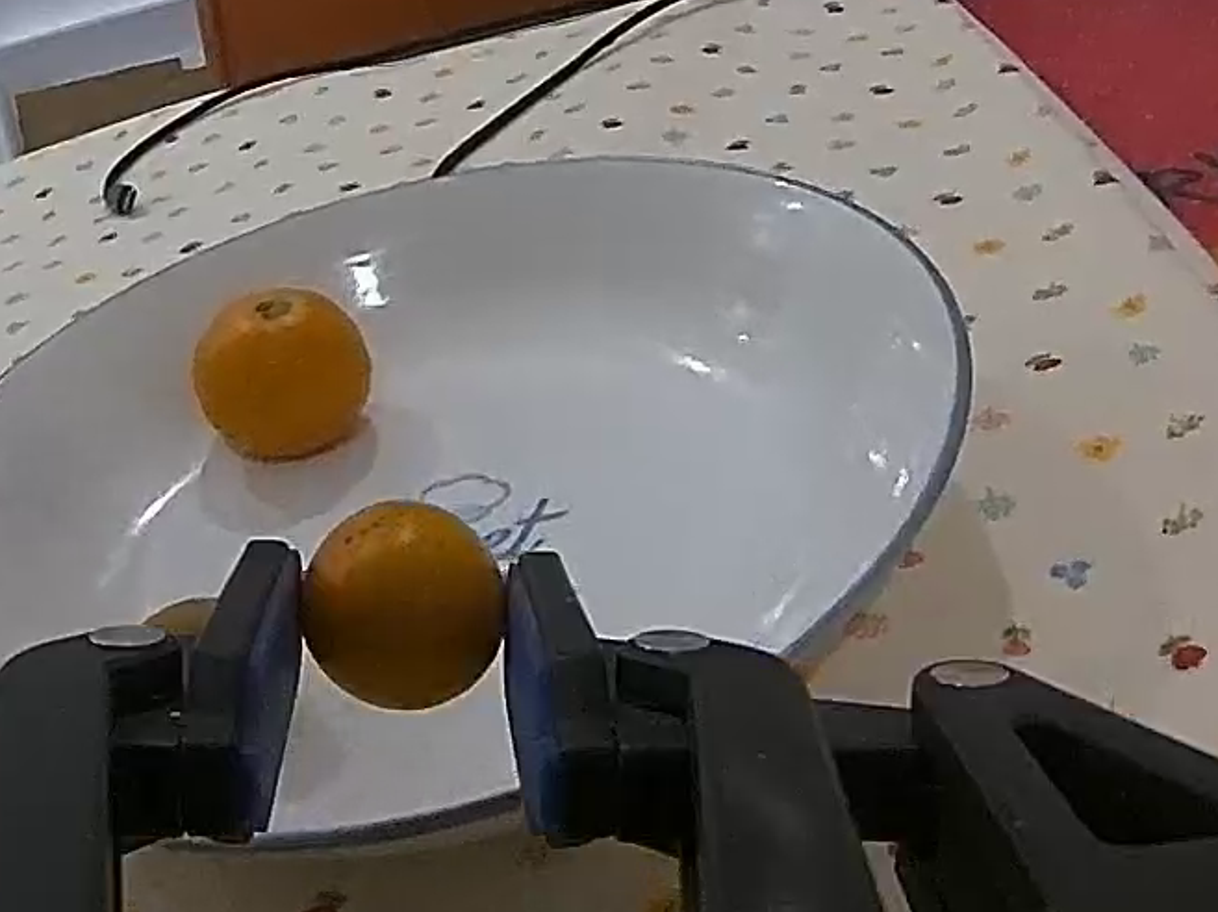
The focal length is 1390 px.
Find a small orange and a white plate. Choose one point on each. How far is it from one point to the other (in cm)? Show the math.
Small orange: at (397, 592), depth ≈ 12.7 cm
White plate: at (697, 382), depth ≈ 28.6 cm
Gap in the image plane ≈ 6.1 cm
Depth gap = 28.6 - 12.7 = 15.9 cm
Total distance = √(gap in the image plane² + depth gap²) = √(6.1² + 15.9²) = 17.0 cm
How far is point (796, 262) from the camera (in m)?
0.279
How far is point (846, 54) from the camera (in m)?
0.461
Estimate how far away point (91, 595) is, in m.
0.272
